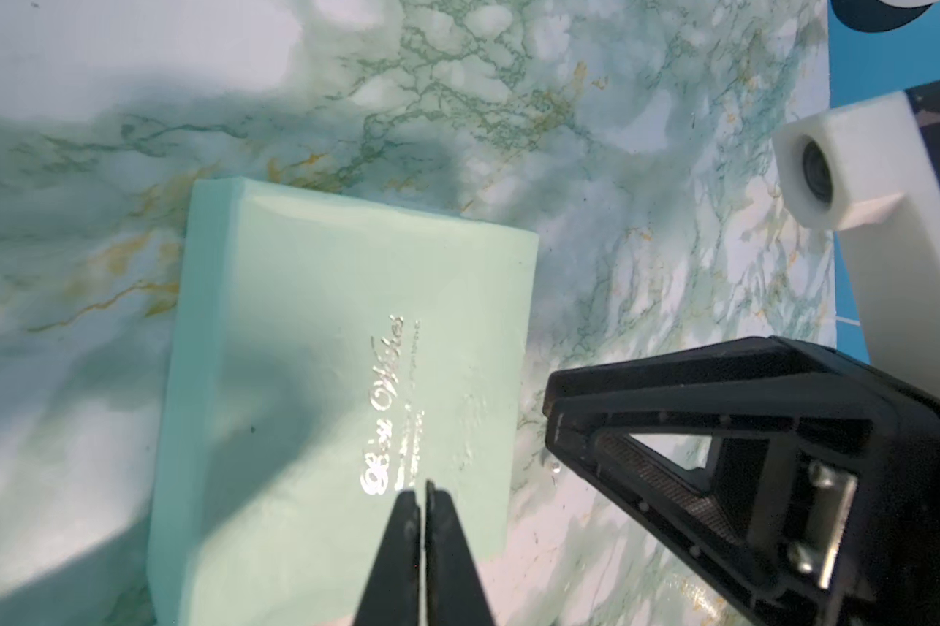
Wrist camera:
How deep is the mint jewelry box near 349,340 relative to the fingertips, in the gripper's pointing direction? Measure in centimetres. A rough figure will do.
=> 3 centimetres ahead.
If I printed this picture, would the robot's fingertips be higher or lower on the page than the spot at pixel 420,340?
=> In the picture, the robot's fingertips appear lower than the spot at pixel 420,340.
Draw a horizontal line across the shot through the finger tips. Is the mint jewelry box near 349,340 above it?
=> Yep.
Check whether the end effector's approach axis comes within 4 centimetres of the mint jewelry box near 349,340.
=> Yep.
